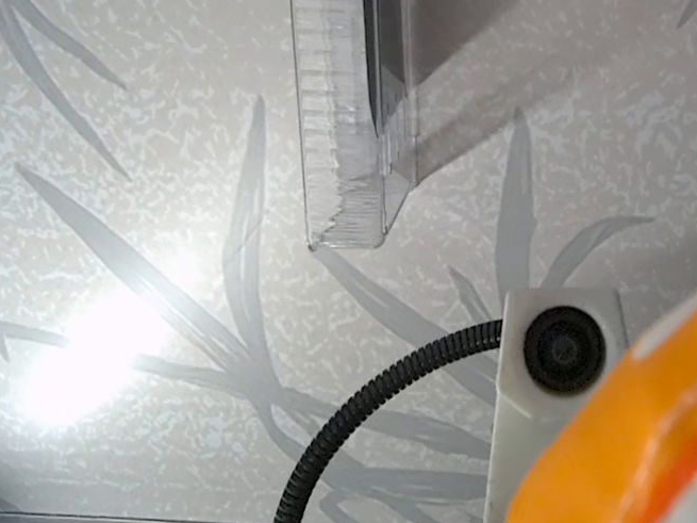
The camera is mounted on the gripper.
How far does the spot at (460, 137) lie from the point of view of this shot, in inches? 24.2in.
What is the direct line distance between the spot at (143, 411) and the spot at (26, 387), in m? 0.124m.
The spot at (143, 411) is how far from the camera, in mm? 846mm.
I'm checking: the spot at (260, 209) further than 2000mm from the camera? No.
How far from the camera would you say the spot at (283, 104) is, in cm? 65.6cm.
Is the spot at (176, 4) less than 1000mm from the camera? Yes.
